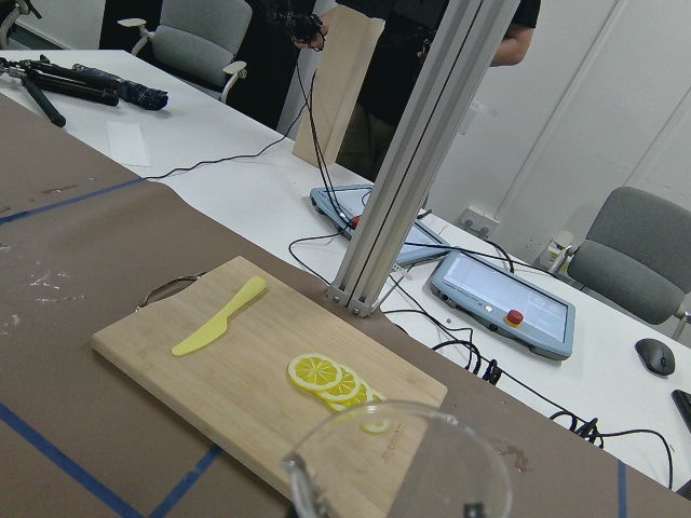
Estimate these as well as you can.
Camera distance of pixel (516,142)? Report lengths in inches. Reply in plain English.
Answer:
From the lens, pixel (516,142) is about 92.9 inches away.
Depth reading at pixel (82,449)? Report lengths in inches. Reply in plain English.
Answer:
Measured from the camera, pixel (82,449) is 16.5 inches away.
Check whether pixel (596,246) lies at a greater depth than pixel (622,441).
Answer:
Yes.
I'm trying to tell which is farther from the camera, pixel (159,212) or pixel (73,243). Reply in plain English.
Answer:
Out of pixel (159,212) and pixel (73,243), the one further from the camera is pixel (159,212).
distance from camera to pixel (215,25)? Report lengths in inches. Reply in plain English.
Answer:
Relative to the camera, pixel (215,25) sits at a depth of 98.1 inches.
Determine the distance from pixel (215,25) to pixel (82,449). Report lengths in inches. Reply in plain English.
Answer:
Measured in 3D, the distance from pixel (215,25) to pixel (82,449) is 98.3 inches.
